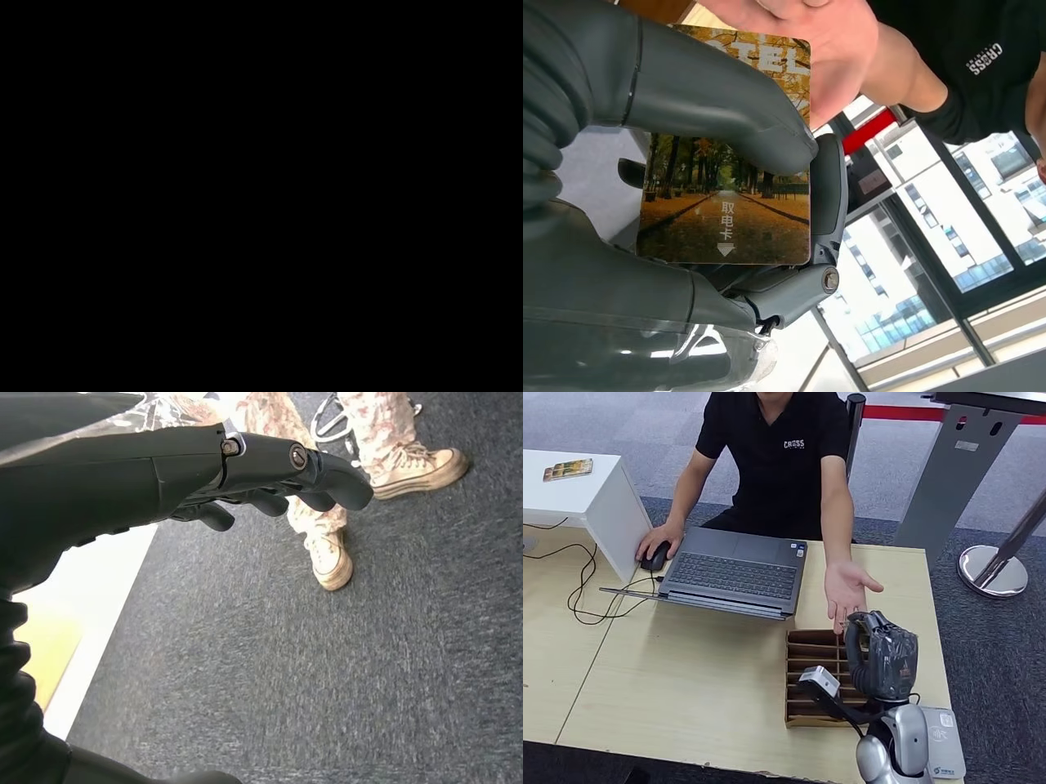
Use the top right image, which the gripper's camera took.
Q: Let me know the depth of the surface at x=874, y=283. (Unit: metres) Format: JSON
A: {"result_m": 3.58}
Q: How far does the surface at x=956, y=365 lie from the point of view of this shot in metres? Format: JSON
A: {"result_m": 3.38}
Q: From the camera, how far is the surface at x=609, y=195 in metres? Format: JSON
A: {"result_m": 2.62}
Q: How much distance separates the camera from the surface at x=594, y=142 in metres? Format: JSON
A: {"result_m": 1.94}
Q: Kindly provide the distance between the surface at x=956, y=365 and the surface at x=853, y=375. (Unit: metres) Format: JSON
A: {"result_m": 1.07}
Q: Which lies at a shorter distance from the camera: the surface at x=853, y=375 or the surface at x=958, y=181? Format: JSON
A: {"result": "surface at x=958, y=181"}
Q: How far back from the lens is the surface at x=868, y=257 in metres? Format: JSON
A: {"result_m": 3.62}
